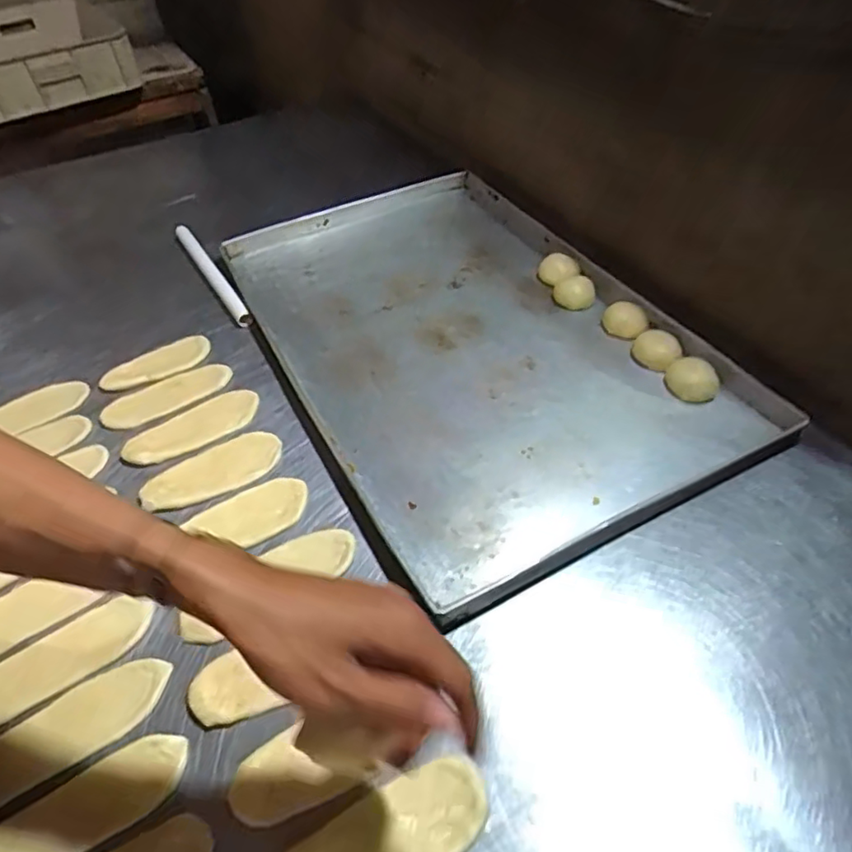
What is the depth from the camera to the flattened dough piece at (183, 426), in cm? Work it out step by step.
Edge pixels: (123, 461), (258, 399)
Actual size across the line of sight ≈ 17.5 cm
Size in the image = sqrt((258 - 123)^2 + (461 - 399)^2) = 149 px
Focal length ≈ 600 px
Depth = focal length * actual size / size in the image = 600 * 17.5 / 149 = 70.5 cm
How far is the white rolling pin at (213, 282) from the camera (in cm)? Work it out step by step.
Edge pixels: (177, 225), (249, 326)
Actual size across the line of sight ≈ 19.0 cm
Size in the image = sqrt((249 - 177)^2 + (326 - 225)^2) = 124 px
Depth = focal length * actual size / size in the image = 600 * 19.0 / 124 = 91.9 cm
